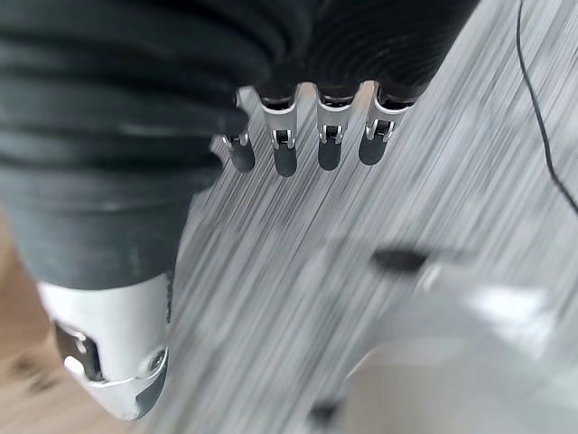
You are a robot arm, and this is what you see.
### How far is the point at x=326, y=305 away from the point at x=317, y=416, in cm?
23.4

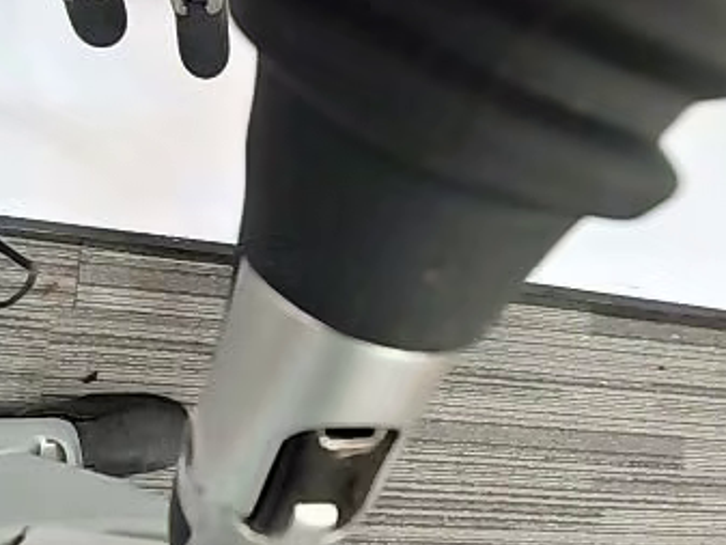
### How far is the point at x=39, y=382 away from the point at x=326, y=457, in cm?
54.2

